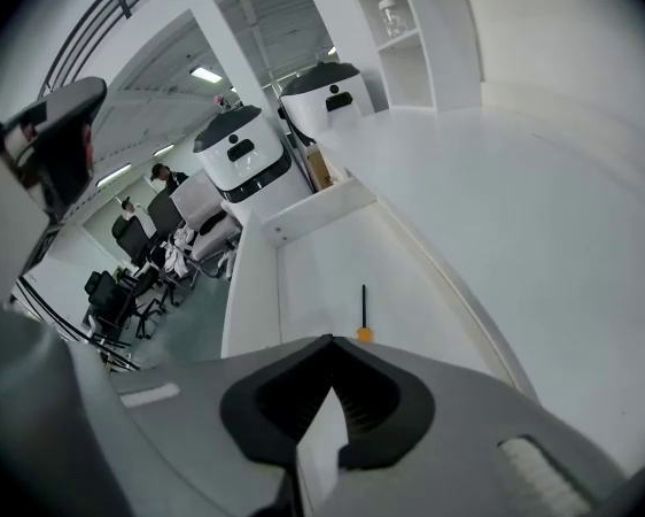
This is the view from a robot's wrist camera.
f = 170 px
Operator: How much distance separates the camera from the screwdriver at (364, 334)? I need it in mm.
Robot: about 223 mm
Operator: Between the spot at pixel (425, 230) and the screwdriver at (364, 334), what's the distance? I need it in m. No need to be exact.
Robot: about 0.16 m
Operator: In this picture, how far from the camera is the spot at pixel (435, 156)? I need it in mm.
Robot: about 220 mm
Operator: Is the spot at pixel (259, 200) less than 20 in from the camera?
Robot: no
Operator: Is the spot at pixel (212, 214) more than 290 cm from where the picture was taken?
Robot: no
